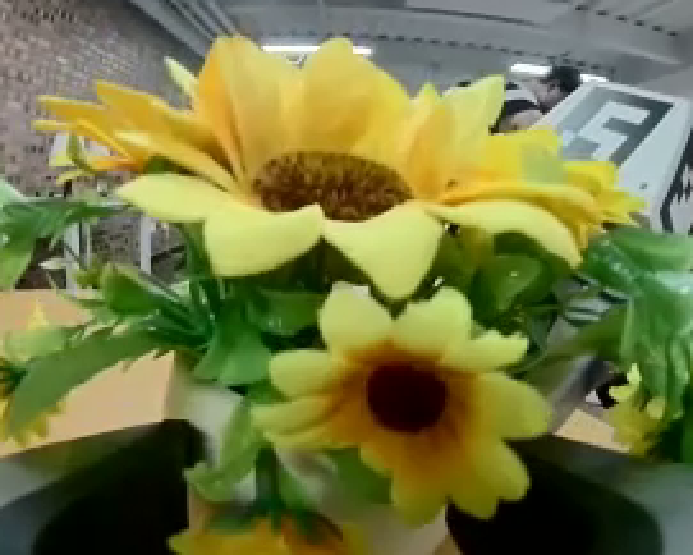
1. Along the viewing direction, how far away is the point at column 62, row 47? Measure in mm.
~1847mm
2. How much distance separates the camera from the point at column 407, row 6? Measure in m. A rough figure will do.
~3.03m
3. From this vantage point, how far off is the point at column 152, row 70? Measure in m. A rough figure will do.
~3.02m
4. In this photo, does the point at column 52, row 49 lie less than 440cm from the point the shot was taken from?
yes
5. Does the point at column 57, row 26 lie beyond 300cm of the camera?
no
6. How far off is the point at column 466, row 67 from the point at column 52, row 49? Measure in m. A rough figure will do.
~4.73m
